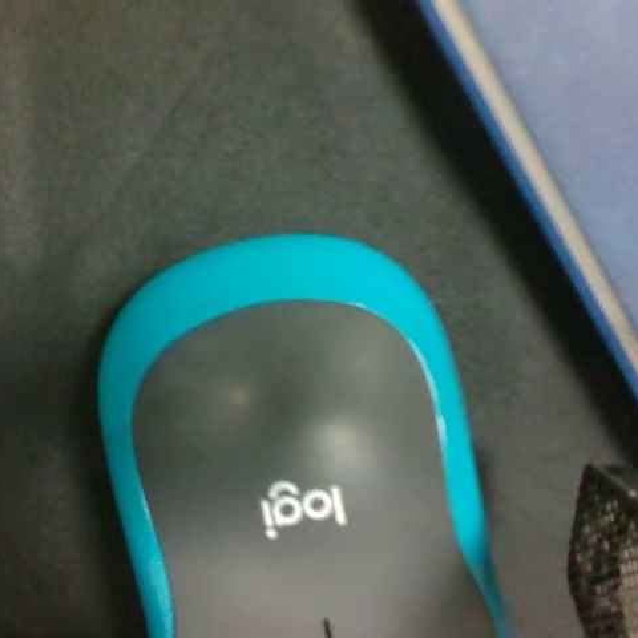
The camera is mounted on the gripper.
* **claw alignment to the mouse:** 0.0 centimeters right, 2.0 centimeters up
